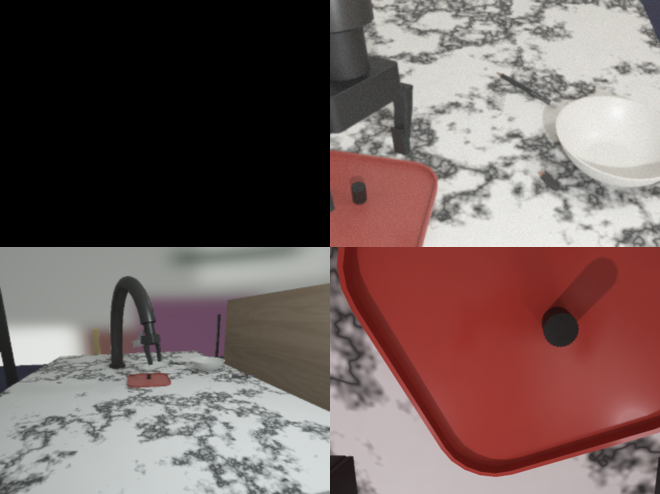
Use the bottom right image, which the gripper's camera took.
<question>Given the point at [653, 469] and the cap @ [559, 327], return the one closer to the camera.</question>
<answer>That's the cap @ [559, 327].</answer>
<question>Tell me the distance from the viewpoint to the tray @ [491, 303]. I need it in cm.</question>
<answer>Around 14.7 centimetres.</answer>
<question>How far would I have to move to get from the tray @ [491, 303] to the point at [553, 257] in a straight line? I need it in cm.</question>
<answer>Straight line: 4.2 centimetres.</answer>
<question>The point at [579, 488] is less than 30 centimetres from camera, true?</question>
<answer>Yes</answer>
